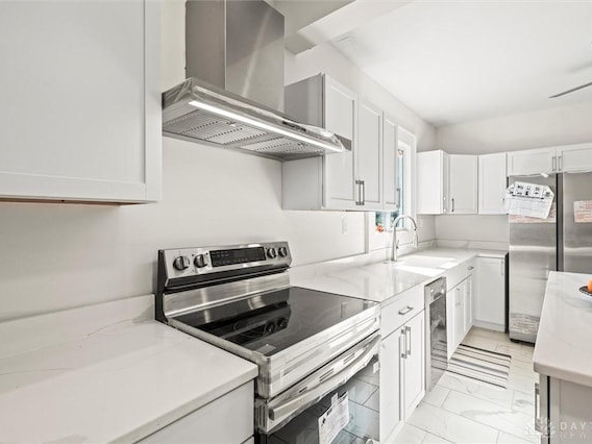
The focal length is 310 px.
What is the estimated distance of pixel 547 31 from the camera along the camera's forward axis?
2.19 m

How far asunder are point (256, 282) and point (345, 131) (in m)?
1.05

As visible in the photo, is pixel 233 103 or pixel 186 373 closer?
pixel 186 373

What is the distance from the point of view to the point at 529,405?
6.88 feet

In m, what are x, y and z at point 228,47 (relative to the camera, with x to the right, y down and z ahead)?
(-0.31, -0.80, 1.43)

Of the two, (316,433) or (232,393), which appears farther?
(316,433)

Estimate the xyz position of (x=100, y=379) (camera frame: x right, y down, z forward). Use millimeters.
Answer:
(-506, 410, 817)

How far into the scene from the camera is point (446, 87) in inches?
125

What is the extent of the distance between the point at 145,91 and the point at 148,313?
0.86 meters

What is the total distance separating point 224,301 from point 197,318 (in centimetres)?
21

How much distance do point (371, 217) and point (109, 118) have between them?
7.62 feet

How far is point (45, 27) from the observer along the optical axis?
798mm

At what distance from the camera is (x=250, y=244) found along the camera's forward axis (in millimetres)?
1639

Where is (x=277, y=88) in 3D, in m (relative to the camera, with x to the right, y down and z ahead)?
(-0.10, -0.71, 1.64)

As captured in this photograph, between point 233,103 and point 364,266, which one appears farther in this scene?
point 364,266

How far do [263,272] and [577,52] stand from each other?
10.1 feet

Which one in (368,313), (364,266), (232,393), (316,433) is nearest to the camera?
(232,393)

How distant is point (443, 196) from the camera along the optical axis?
3811 mm

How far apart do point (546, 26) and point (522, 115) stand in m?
2.14

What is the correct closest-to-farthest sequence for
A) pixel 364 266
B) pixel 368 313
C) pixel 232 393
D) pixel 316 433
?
pixel 232 393, pixel 316 433, pixel 368 313, pixel 364 266

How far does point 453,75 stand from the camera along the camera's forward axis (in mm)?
2915

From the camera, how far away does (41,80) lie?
79 cm

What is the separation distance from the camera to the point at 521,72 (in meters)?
2.82
